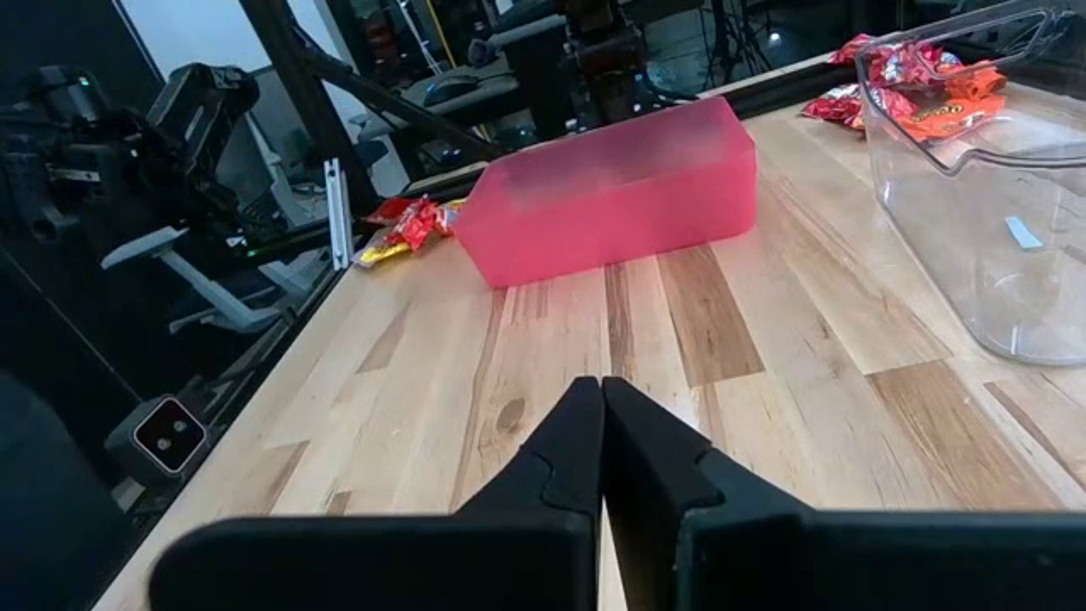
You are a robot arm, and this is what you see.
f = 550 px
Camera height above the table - 22cm.
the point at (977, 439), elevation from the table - 0cm.
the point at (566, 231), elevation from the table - 4cm.
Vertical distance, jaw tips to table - 15cm.
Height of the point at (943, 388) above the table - 0cm.
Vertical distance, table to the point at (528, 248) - 3cm.
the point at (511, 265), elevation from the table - 2cm.
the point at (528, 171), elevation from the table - 4cm.
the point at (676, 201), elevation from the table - 4cm.
